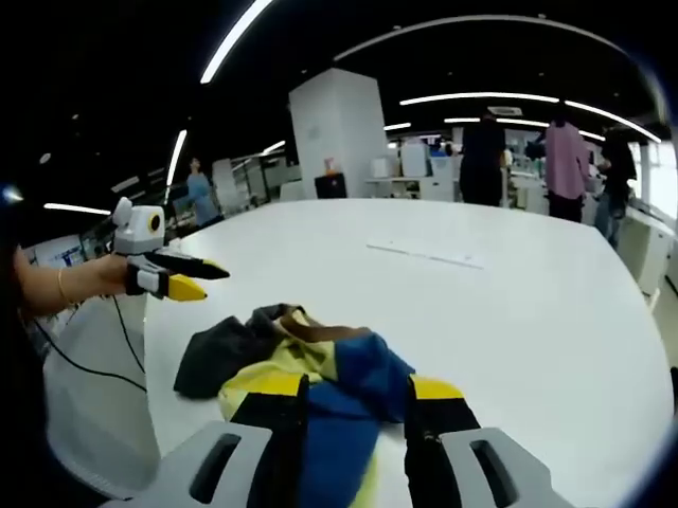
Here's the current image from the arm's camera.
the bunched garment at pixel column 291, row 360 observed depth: 9.1 inches
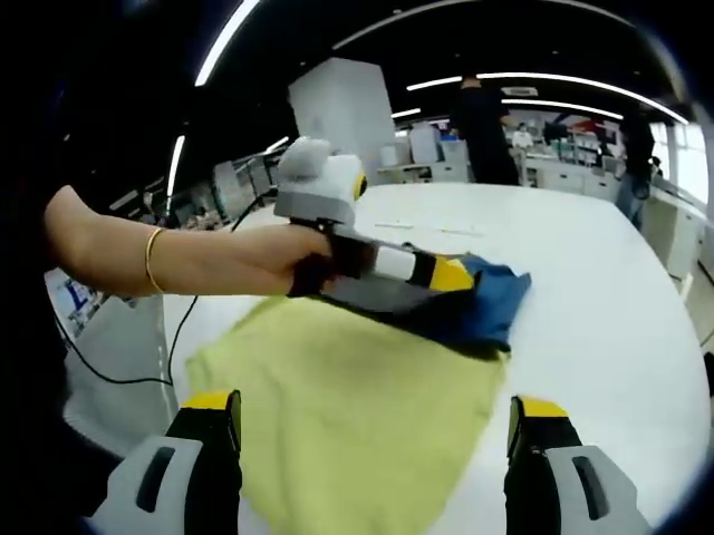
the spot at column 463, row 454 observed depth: 5.2 inches
